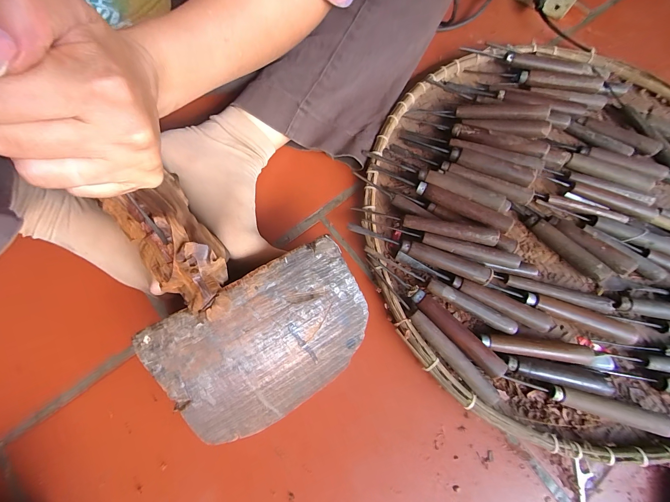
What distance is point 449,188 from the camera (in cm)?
34.9

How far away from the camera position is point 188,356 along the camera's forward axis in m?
0.254

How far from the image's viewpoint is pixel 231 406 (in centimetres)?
27.2

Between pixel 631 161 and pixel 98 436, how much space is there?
73.4cm

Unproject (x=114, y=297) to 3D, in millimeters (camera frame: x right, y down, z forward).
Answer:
(-301, 64, 391)

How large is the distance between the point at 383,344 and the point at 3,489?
0.402 m

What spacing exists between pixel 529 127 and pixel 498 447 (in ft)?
1.247

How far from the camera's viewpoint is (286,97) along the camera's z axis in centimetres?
34.2

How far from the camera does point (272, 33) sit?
23.9 centimetres

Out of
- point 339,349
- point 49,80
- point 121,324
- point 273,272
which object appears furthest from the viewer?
point 121,324

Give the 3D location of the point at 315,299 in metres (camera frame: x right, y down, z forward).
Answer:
(-0.019, 0.048, 0.283)

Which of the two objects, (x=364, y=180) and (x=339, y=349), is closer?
(x=339, y=349)

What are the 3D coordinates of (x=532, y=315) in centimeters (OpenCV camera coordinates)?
(22.0, 7.2, 31.9)

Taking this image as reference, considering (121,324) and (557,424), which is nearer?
(557,424)

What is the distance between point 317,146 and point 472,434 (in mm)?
383

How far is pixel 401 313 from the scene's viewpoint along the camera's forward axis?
1.050 ft

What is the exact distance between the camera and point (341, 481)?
289 millimetres

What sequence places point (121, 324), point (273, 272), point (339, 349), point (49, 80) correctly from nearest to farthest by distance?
point (49, 80), point (273, 272), point (339, 349), point (121, 324)

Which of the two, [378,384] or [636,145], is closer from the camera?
[378,384]

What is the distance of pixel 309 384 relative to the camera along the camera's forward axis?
30.0 centimetres

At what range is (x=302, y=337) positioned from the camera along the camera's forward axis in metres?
0.283

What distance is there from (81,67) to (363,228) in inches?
10.58

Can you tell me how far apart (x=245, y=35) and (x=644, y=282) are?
0.517 meters
